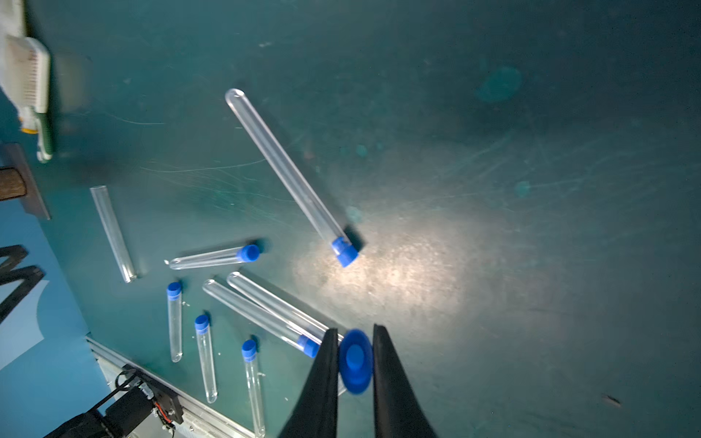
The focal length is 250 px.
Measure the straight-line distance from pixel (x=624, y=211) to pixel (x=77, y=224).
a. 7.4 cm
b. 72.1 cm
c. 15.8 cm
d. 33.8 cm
b
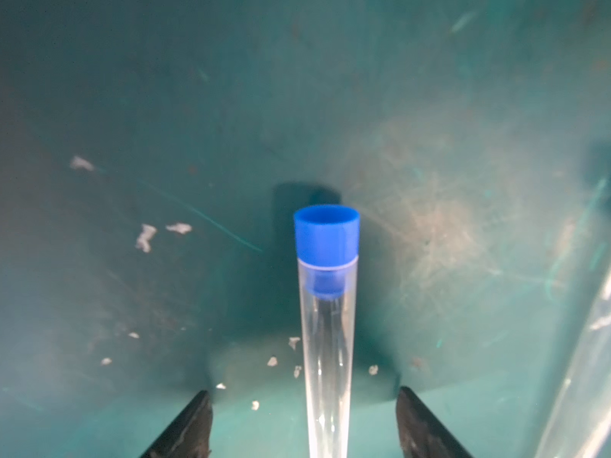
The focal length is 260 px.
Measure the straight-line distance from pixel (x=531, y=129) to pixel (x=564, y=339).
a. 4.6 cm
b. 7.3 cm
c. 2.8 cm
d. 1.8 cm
b
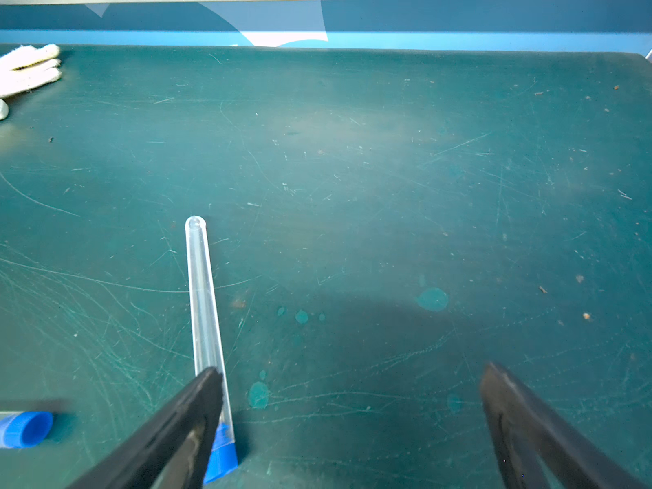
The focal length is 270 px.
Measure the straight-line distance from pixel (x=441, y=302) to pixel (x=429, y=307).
0.9 cm
